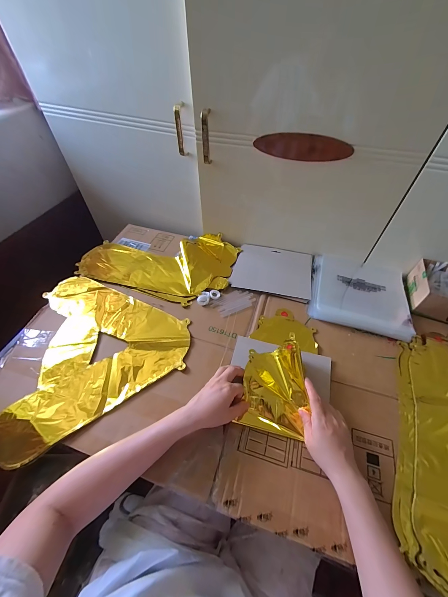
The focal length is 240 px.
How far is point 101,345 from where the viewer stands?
0.52 m

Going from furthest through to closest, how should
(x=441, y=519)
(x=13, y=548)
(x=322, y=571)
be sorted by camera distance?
(x=322, y=571), (x=441, y=519), (x=13, y=548)

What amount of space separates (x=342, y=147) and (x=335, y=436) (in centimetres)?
52.6

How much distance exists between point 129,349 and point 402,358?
56.4cm

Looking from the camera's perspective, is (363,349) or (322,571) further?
(322,571)

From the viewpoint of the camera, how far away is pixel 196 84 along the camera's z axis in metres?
0.50

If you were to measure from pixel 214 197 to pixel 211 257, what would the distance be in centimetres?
29.9

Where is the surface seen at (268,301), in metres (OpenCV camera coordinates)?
(0.109, 0.008, 0.595)

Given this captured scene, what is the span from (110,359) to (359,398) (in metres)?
0.49

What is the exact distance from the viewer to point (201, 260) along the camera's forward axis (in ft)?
2.17

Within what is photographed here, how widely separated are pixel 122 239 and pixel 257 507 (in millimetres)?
719

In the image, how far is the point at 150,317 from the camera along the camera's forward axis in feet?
1.83

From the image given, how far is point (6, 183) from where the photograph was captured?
88.6 cm

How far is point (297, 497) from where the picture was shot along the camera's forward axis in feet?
1.21

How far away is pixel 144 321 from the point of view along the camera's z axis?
0.55 m

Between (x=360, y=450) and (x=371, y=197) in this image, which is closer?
(x=360, y=450)

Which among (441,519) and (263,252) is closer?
(441,519)

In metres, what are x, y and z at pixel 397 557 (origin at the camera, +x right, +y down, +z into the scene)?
(0.206, 0.308, 0.292)

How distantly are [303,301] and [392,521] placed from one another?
0.40 metres

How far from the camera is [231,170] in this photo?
32.59 inches

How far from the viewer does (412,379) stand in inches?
18.90

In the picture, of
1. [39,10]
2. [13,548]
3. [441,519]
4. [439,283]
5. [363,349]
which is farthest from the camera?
[39,10]

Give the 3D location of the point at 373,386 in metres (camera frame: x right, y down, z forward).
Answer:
(0.287, 0.169, 0.469)
